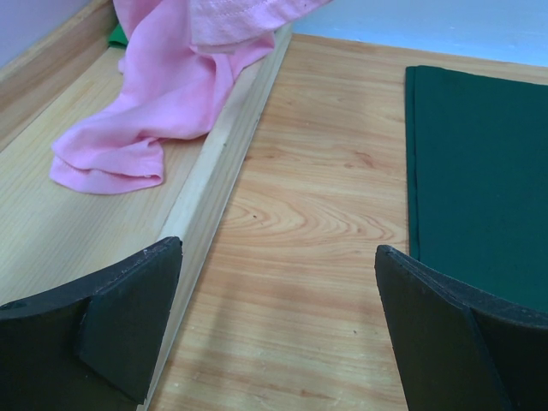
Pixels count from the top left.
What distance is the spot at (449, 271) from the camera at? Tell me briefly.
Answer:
About 9.7 inches.
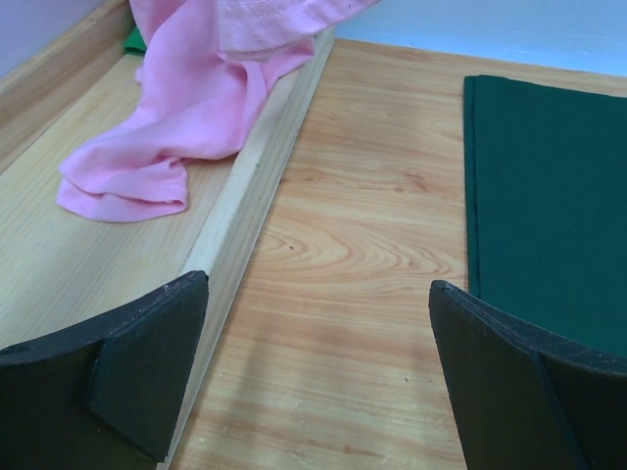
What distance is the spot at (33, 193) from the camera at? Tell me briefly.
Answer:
About 11.5 inches.
